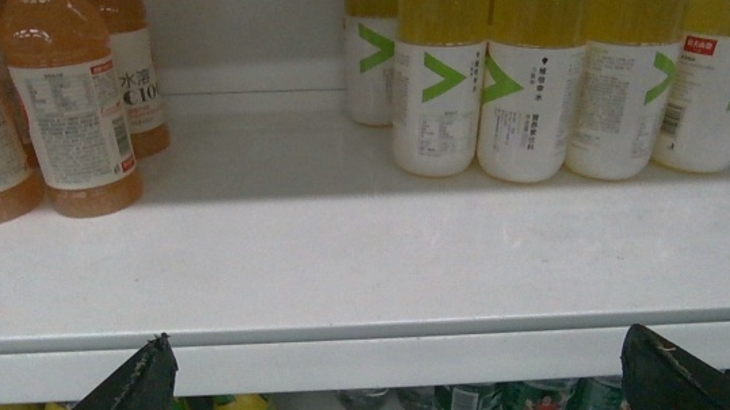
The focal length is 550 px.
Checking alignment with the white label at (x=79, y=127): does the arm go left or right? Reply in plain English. Going by the photo, left.
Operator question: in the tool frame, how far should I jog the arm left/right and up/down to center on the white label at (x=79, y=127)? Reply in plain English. Shift 7.0 inches to the left and 1.8 inches down.
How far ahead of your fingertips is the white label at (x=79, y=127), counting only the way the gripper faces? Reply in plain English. Looks like 10.3 inches.
